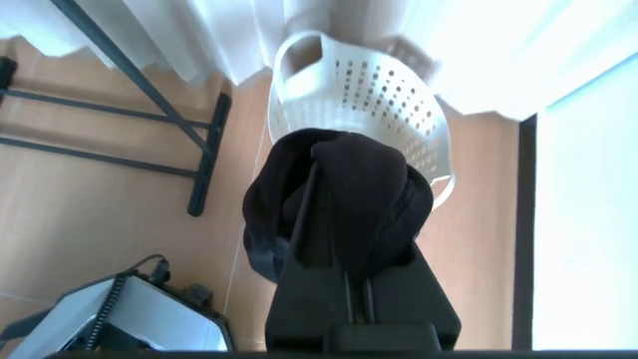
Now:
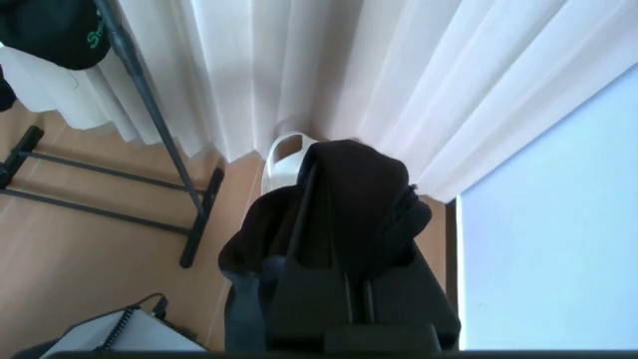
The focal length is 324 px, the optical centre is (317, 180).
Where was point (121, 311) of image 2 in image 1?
[111, 279]
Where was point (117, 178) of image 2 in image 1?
[107, 114]
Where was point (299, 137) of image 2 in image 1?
[317, 39]
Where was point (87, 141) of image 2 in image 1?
[67, 71]
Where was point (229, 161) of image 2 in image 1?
[236, 82]
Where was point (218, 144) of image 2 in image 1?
[219, 62]
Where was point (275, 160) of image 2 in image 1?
[286, 75]
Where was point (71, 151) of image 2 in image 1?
[51, 85]
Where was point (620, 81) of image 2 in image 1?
out of view
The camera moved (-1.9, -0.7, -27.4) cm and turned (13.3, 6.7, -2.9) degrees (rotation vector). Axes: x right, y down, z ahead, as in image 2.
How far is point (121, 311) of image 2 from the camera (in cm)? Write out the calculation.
Match in image 1: (111, 279)
Lens distortion: small
Without the rotation = (111, 279) rotated by (-13.3, -6.7, 2.9) degrees = (17, 370)
Shift in x = 17 - 121 = -104 px
Pixels from centre = 17 - 317 = -300 px
Depth = (focal length * move right - pixels from centre * move ahead) / shift = (324 * (-1.9) - (-300) * (-27.4)) / (-104) = (-615.6 - 8220) / (-104) = -8835.6 / (-104) = 85.0 cm
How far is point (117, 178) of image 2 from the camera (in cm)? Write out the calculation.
Match in image 1: (107, 114)
Lens distortion: small
Without the rotation = (107, 114) rotated by (-13.3, -6.7, 2.9) degrees = (57, 176)
Shift in x = 57 - 117 = -60 px
Pixels from centre = 57 - 317 = -260 px
Depth = (focal length * move right - pixels from centre * move ahead) / shift = (324 * (-1.9) - (-260) * (-27.4)) / (-60) = (-615.6 - 7124) / (-60) = -7739.6 / (-60) = 129.0 cm
